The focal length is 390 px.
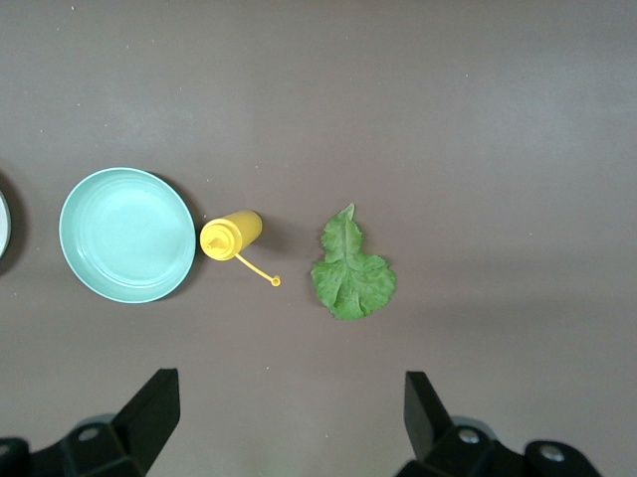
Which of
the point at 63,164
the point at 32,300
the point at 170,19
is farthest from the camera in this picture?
the point at 32,300

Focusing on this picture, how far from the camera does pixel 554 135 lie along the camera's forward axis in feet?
1.74

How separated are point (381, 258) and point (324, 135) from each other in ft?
0.63

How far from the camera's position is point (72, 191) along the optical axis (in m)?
0.54

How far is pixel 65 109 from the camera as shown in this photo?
1.784ft

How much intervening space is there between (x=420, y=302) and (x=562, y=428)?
314 millimetres

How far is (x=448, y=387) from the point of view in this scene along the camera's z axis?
1.968ft

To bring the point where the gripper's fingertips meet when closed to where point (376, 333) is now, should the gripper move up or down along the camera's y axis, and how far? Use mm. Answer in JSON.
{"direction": "down", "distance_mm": 83}

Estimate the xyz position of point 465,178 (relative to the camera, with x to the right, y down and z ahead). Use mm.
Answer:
(204, -88, 544)

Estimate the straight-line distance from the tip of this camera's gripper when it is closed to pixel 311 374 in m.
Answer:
0.47

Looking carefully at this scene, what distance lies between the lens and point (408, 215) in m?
0.56

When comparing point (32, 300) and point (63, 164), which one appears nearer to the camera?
point (63, 164)

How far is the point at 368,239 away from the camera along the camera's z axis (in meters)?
0.56

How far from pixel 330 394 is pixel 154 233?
367mm

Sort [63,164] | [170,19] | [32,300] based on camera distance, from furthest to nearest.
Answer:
1. [32,300]
2. [63,164]
3. [170,19]

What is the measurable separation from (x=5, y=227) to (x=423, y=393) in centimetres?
65.7

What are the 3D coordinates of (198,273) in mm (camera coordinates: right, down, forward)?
(-185, 51, 581)

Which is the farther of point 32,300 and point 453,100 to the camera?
point 32,300

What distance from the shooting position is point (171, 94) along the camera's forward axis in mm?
536

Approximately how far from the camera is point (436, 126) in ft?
1.75

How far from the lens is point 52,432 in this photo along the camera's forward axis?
2.082 feet

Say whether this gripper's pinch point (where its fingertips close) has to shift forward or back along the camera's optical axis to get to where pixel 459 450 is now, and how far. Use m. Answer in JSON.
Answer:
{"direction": "back", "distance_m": 0.066}

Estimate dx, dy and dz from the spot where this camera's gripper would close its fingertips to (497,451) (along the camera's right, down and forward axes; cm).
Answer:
(5.7, -0.4, -6.3)

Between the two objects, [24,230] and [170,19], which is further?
[24,230]

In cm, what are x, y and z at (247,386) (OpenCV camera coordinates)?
(-11.7, 23.2, 61.1)

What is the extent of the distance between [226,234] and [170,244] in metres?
0.19

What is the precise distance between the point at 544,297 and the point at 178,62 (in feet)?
2.06
